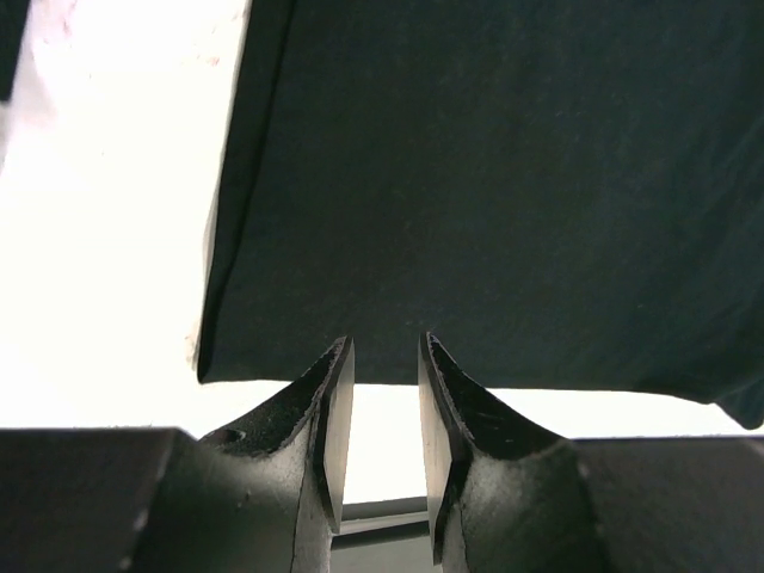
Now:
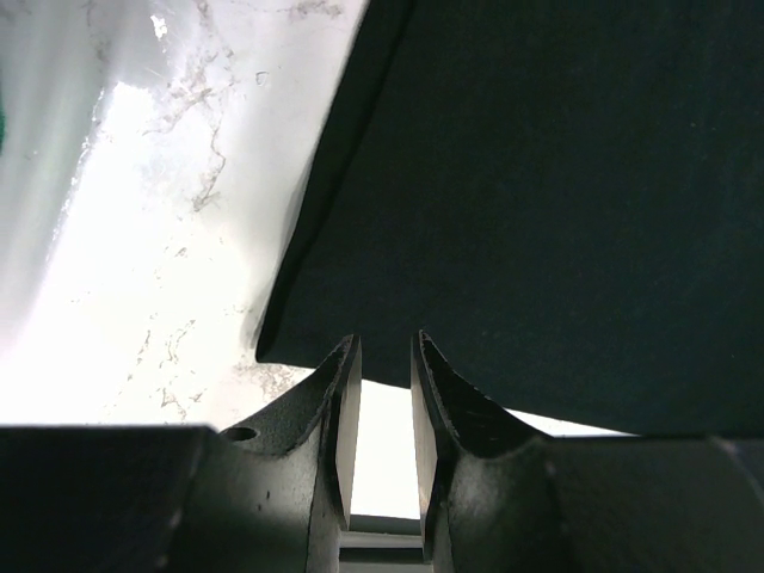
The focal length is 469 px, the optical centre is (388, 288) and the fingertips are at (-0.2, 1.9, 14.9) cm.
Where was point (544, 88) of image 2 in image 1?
[419, 101]
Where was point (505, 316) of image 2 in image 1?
[425, 305]
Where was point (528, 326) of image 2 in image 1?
[448, 310]
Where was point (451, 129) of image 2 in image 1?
[341, 149]
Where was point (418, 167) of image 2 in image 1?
[317, 187]
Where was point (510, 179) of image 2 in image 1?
[404, 184]
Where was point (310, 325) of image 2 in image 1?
[244, 342]
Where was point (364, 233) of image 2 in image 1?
[278, 253]
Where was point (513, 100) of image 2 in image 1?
[393, 115]
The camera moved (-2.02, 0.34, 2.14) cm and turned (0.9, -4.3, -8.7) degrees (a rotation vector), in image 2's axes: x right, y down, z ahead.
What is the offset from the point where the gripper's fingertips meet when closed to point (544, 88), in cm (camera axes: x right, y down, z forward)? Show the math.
Match in image 1: (419, 101)
Lens distortion: small
Corrected for the turn = (419, 101) rotated by (-0.9, 4.3, 8.7) degrees = (482, 117)
Shift in x = 482 - 544 = -62 px
Pixels from centre = 482 - 388 = 94 px
Depth = (focal length * move right - pixels from centre * move ahead) / shift = (469 * (-2.02) - 94 * 2.14) / (-62) = (-947.38 - 201.16) / (-62) = -1148.54 / (-62) = 18.5 cm
Right of the camera = (x - centre x) * depth / focal length = (544 - 388) * 18.5 / 469 = 6.2 cm
Down from the camera = (y - centre y) * depth / focal length = (88 - 288) * 18.5 / 469 = -7.9 cm
Offset = (right, down, depth) - fingertips = (6.2, -7.9, 18.5) - (-0.2, 1.9, 14.9) = (6.4, -9.8, 3.6) cm
Between the fingers? no
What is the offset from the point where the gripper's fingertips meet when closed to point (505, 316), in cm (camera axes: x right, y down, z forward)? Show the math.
Match in image 1: (425, 305)
Lens distortion: small
Corrected for the turn = (425, 305) rotated by (-0.9, 4.3, 8.7) degrees = (457, 321)
Shift in x = 457 - 505 = -48 px
Pixels from centre = 457 - 388 = 69 px
Depth = (focal length * move right - pixels from centre * move ahead) / shift = (469 * (-2.02) - 69 * 2.14) / (-48) = (-947.38 - 147.66) / (-48) = -1095.04 / (-48) = 22.8 cm
Right of the camera = (x - centre x) * depth / focal length = (505 - 388) * 22.8 / 469 = 5.7 cm
Down from the camera = (y - centre y) * depth / focal length = (316 - 288) * 22.8 / 469 = 1.4 cm
Offset = (right, down, depth) - fingertips = (5.7, 1.4, 22.8) - (-0.2, 1.9, 14.9) = (5.9, -0.5, 7.9) cm
Between the fingers? no
